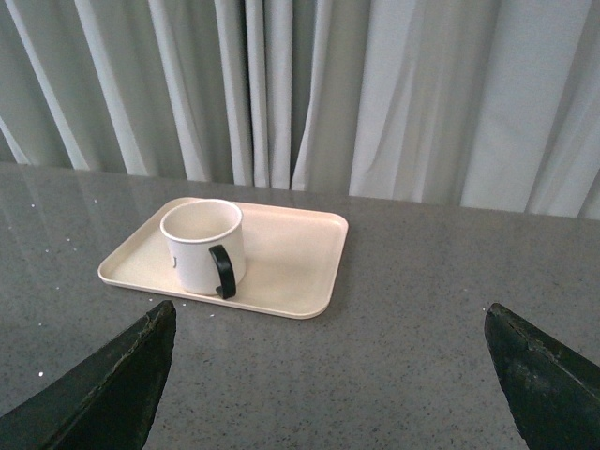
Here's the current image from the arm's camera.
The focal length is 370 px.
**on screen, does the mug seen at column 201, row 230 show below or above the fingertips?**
Above

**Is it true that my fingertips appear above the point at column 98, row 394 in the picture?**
Yes

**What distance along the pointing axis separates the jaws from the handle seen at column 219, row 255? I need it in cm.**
~25.5 centimeters

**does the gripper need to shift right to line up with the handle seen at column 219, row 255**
No

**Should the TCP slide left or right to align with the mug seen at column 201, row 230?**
Left

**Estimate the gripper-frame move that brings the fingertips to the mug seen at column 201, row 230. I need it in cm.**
Left 13.8 centimeters / down 17.3 centimeters / forward 34.2 centimeters

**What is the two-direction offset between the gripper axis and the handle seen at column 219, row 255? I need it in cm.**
Left 9.5 centimeters / down 15.4 centimeters

